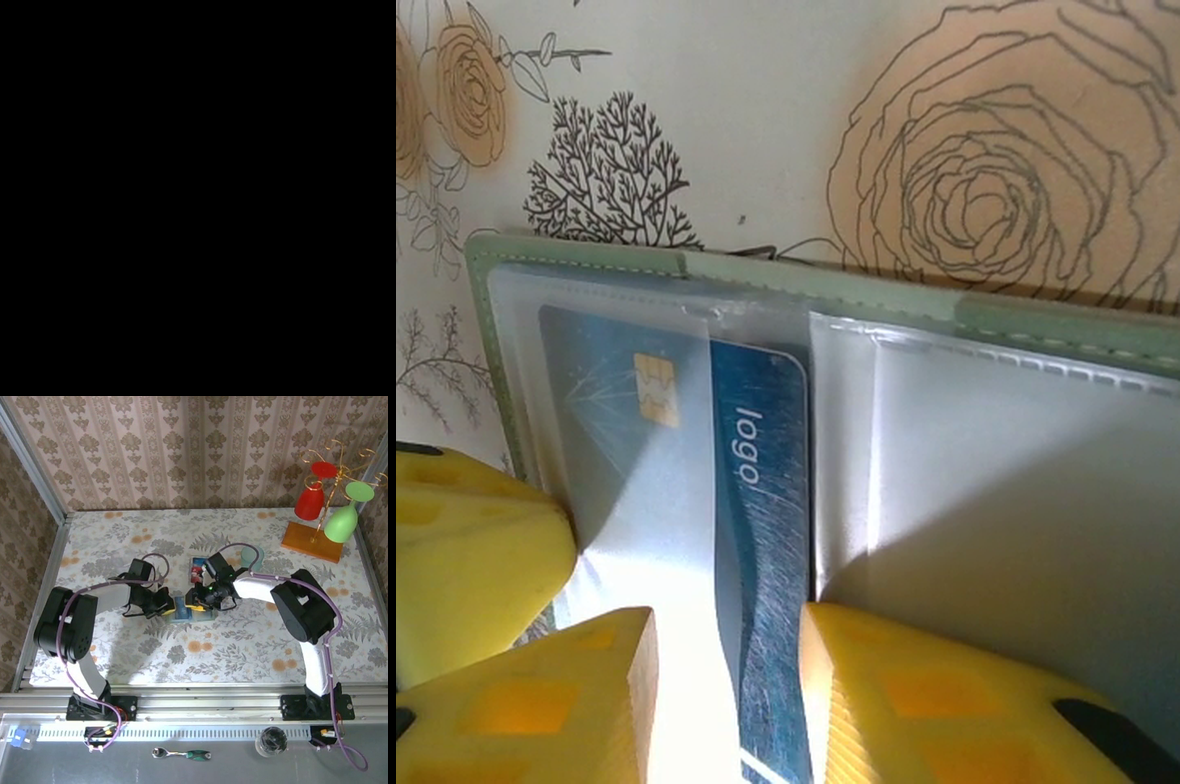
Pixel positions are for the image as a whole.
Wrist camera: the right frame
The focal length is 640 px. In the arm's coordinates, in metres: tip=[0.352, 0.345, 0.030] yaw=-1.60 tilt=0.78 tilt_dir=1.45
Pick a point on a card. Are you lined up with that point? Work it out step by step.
Card: at (759, 493)
Where the gripper would land if it went straight down: (768, 605)
Offset right in the picture ≈ -0.002 m
Offset up in the picture ≈ 0.020 m
Picture right, in the arm's axes = (cos(yaw), sin(yaw)) = (cos(-1.60), sin(-1.60)) = (-0.029, -1.000)
Picture up, in the arm's axes = (-sin(yaw), cos(yaw)) = (1.000, -0.029)
Move = offset right × picture right + offset up × picture up = -0.002 × (-0.029, -1.000) + 0.020 × (1.000, -0.029) = (0.020, 0.001) m
New position = tip + move = (0.352, 0.345) + (0.020, 0.001) = (0.372, 0.346) m
Length of the move = √(0.020² + 0.001²) = 0.02002 m
Lined up (within 0.02 m)? 0.02002 ≥ 0.02, so no
